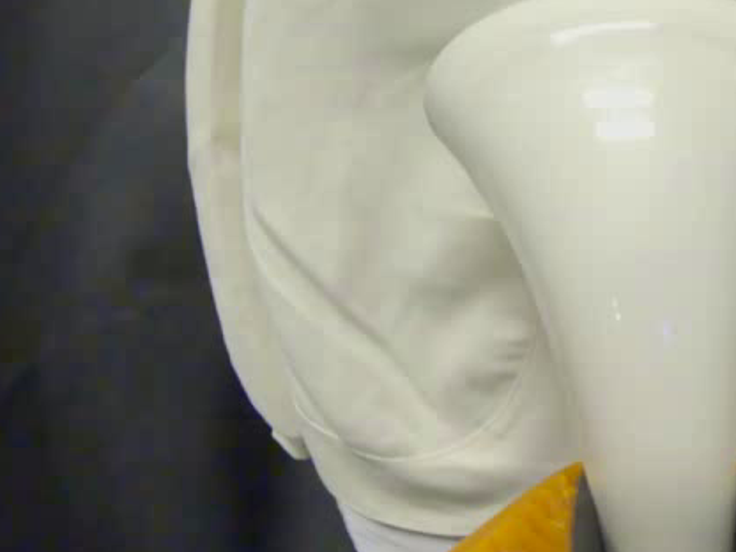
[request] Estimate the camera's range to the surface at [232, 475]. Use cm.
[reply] approximately 48.3 centimeters
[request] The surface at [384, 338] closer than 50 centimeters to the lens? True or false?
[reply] true
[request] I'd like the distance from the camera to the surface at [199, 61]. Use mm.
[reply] approximately 237 millimeters
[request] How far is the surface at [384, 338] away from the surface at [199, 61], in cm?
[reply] approximately 15.6 centimeters
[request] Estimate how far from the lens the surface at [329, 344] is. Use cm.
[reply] approximately 23.2 centimeters
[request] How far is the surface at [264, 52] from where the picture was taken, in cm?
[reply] approximately 19.9 centimeters
